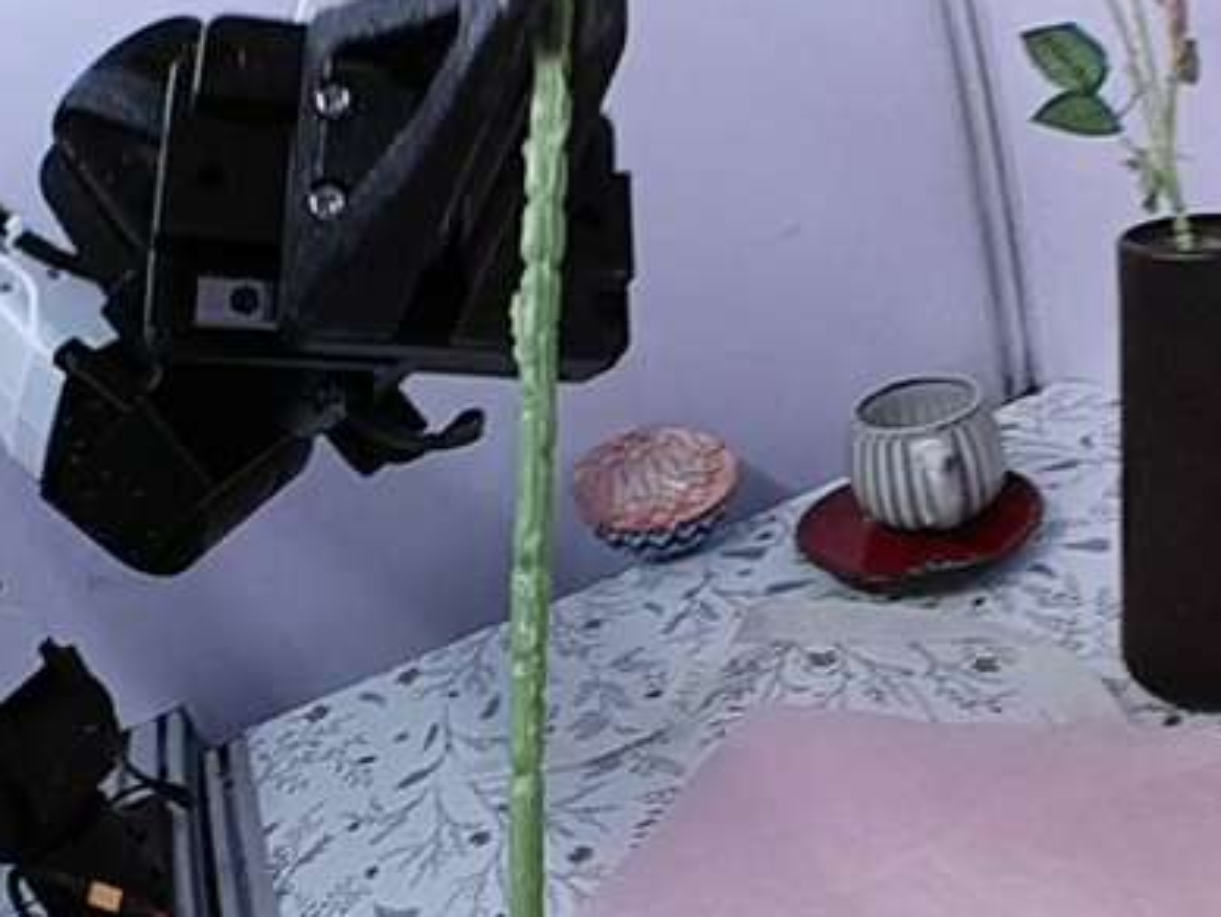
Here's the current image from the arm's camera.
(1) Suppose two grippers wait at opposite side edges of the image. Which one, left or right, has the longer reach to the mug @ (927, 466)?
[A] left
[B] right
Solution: A
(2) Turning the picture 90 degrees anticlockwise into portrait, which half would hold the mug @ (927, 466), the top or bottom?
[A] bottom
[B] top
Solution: B
